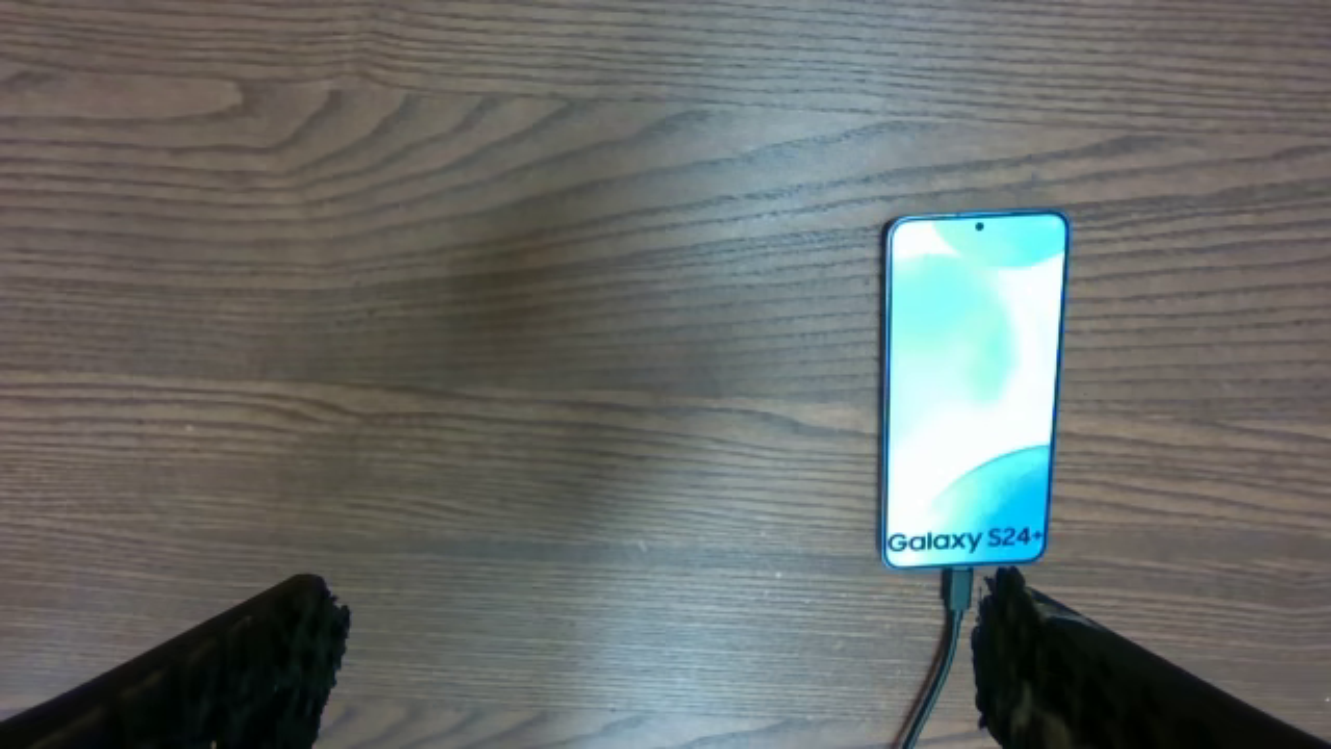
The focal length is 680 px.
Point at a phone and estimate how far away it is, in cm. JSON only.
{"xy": [972, 263], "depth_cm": 27.7}
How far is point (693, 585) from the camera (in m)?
0.317
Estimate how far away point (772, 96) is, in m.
0.271
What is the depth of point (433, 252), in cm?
28.2
